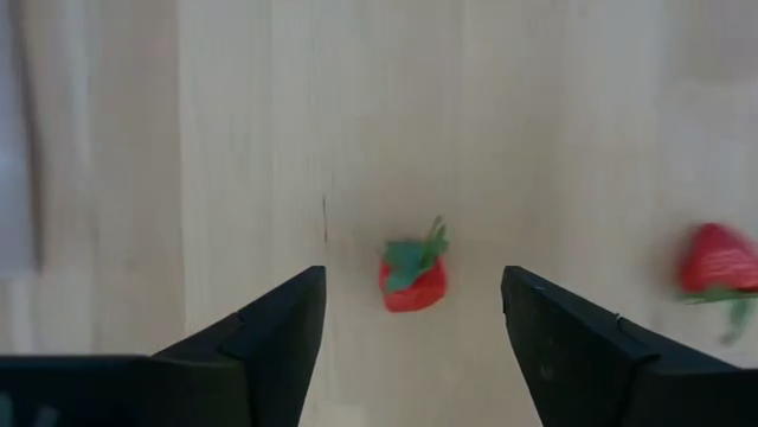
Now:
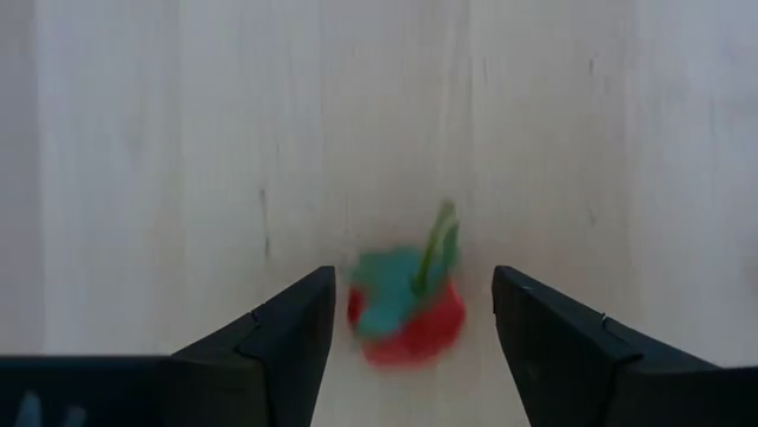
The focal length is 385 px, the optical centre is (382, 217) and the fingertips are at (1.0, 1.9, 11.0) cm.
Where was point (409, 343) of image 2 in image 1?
[415, 298]
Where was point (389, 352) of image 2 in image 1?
[402, 304]
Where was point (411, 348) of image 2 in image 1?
[417, 301]
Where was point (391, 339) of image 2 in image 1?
[404, 296]
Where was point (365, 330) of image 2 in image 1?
[389, 289]
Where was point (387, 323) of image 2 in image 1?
[402, 285]
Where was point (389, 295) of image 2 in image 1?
[404, 268]
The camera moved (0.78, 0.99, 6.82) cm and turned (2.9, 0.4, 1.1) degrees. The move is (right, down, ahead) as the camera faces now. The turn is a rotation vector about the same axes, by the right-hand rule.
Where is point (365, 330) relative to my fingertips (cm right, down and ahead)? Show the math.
Match in image 1: (389, 289)
Lens distortion: small
Corrected for the turn = (389, 289) rotated by (-2.9, -0.4, -1.1) degrees = (388, 309)
Parallax in x = 388 − 365 = 23 px
Pixels from centre = 388 − 382 = 6 px
Depth = (focal length × move right − pixels from centre × move ahead) / parallax = (385 × 0.78 − 6 × 6.82) / 23 = (300.3 − 40.92) / 23 = 259.38 / 23 = 11.3 cm
Right of the camera = (x − centre x) × depth / focal length = (365 − 382) × 11.3 / 385 = -0.5 cm
Down from the camera = (y − centre y) × depth / focal length = (330 − 217) × 11.3 / 385 = 3.3 cm
From the fingertips = (right, down, depth) − fingertips = (-0.5, 3.3, 11.3) − (1.0, 1.9, 11.0) = (-1.5, 1.4, 0.3) cm
Between the fingers? maybe
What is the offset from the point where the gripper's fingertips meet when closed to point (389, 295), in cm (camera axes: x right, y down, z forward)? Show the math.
Match in image 1: (404, 268)
Lens distortion: small
Corrected for the turn = (404, 268) rotated by (-2.9, -0.4, -1.1) degrees = (403, 288)
Parallax in x = 403 − 389 = 14 px
Pixels from centre = 403 − 382 = 21 px
Depth = (focal length × move right − pixels from centre × move ahead) / parallax = (385 × 0.78 − 21 × 6.82) / 14 = (300.3 − 143.22) / 14 = 157.08 / 14 = 11.2 cm
Right of the camera = (x − centre x) × depth / focal length = (389 − 382) × 11.2 / 385 = 0.2 cm
Down from the camera = (y − centre y) × depth / focal length = (295 − 217) × 11.2 / 385 = 2.3 cm
From the fingertips = (right, down, depth) − fingertips = (0.2, 2.3, 11.2) − (1.0, 1.9, 11.0) = (-0.8, 0.4, 0.2) cm
Between the fingers? yes
